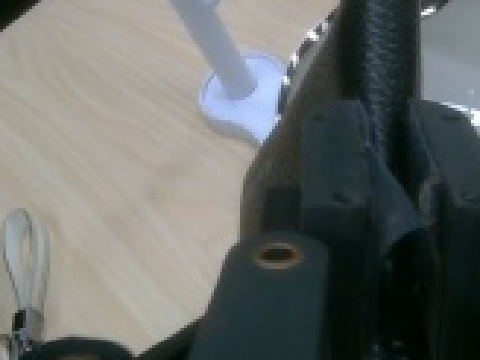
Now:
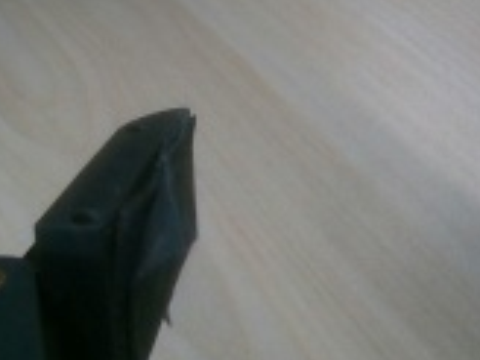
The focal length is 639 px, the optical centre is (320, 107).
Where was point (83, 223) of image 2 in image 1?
on the gripper
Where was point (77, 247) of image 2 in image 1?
on the gripper
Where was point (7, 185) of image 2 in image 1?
out of view
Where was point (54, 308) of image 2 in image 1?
on the gripper
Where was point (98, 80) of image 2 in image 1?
out of view
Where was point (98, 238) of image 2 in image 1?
on the gripper
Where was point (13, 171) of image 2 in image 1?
out of view
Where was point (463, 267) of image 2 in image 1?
out of view
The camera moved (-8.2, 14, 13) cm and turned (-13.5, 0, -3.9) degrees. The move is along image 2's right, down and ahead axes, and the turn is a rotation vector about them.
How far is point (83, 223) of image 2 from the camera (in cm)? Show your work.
In image 1: it moves with the camera, so can't triangulate
Depth by eye ≈ 6.8 cm
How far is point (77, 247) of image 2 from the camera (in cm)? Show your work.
In image 1: it moves with the camera, so can't triangulate
Depth by eye ≈ 6.6 cm
